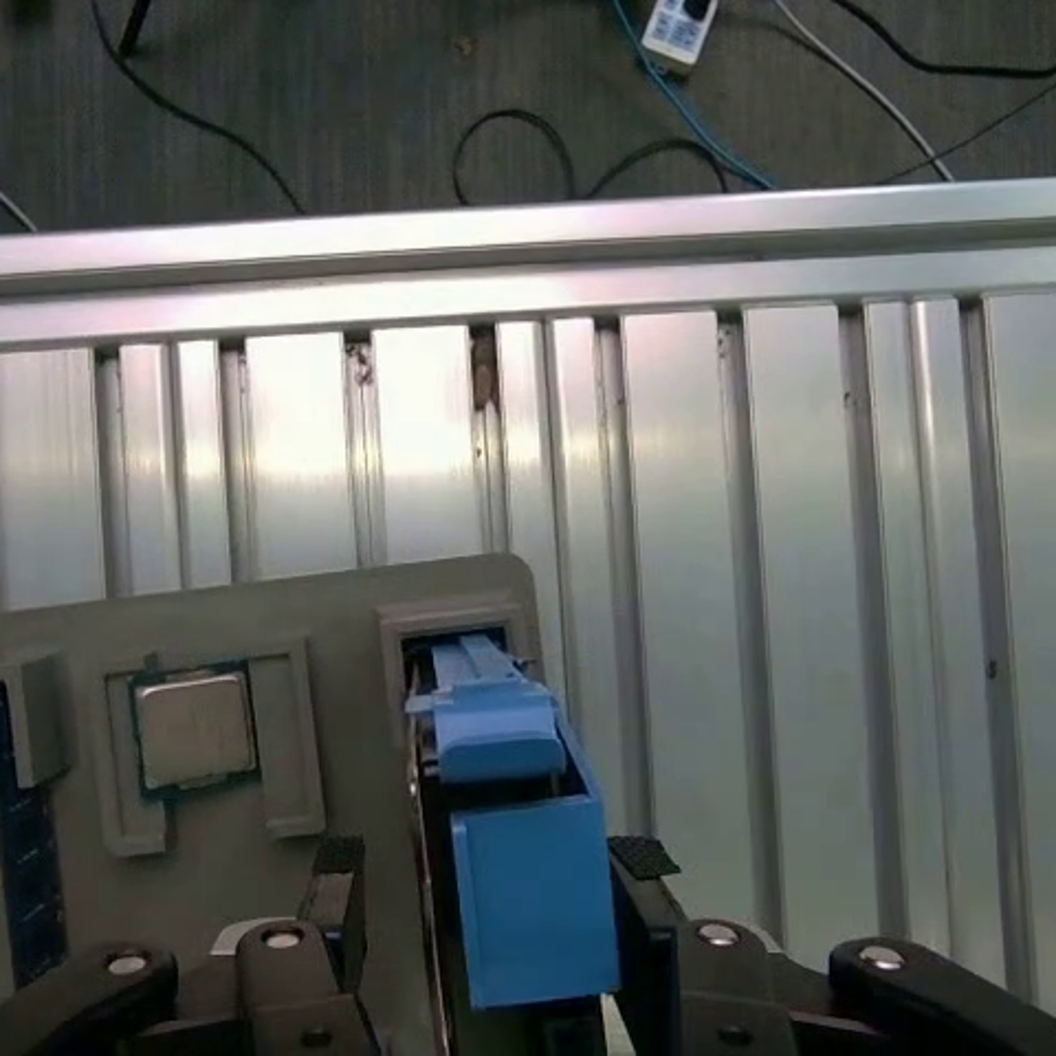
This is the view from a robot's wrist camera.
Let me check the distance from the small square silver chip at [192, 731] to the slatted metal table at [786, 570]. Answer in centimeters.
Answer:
approx. 19.2 cm
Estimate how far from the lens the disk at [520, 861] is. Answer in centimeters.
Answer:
approx. 11.7 cm
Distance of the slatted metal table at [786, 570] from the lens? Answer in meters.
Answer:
approx. 0.281 m
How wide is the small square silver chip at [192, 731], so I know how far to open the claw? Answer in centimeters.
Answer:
approx. 3.2 cm
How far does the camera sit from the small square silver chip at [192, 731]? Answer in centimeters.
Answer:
approx. 25.7 cm
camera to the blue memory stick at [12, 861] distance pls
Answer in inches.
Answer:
approx. 9.5 in
